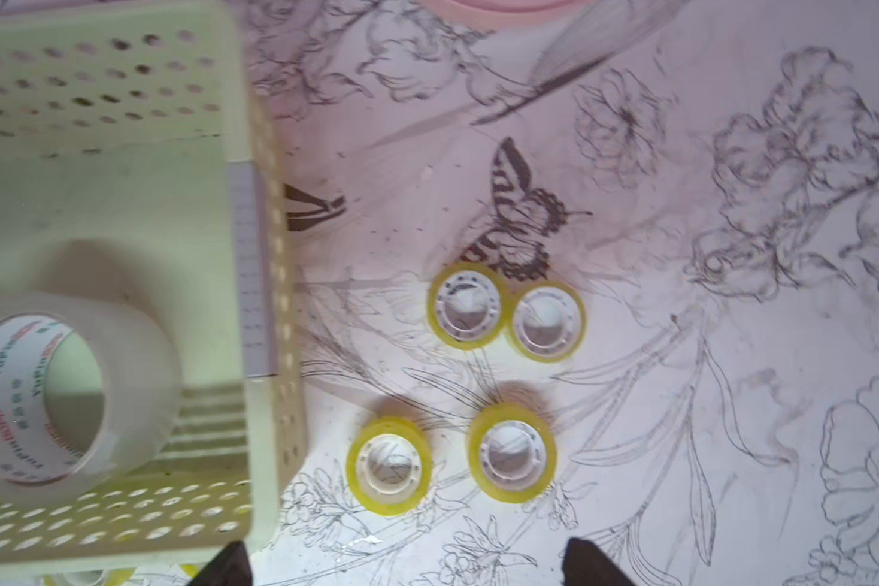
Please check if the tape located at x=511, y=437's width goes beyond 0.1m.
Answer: no
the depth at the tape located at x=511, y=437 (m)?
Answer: 0.238
